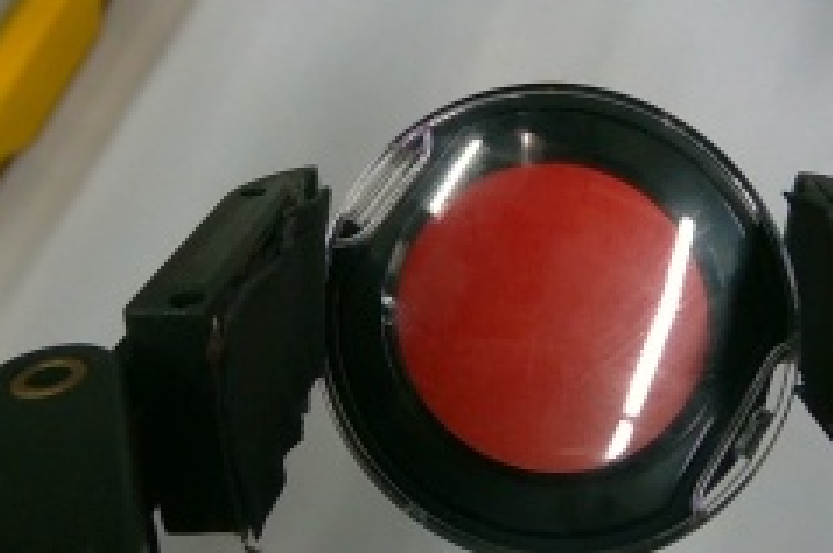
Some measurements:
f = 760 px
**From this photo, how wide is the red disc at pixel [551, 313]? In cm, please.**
3.4 cm.

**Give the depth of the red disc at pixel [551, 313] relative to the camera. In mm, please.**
85 mm.

